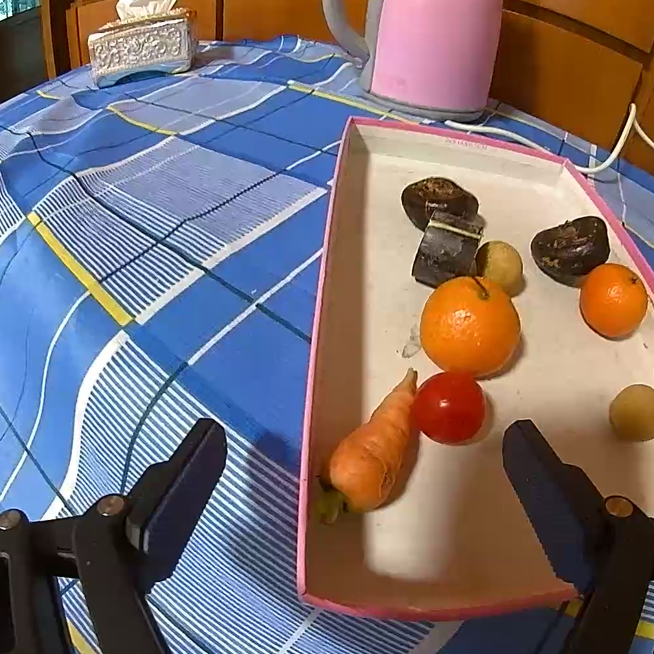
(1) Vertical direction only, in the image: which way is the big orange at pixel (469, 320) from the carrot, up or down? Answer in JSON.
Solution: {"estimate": "up"}
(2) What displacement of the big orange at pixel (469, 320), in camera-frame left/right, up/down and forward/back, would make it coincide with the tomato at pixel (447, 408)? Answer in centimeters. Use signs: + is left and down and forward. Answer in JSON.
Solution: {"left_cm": 1.1, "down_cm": 2.9, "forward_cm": -1.6}
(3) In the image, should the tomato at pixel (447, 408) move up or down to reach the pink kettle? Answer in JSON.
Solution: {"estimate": "up"}
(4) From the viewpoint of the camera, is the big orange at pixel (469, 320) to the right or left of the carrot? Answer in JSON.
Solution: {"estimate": "right"}
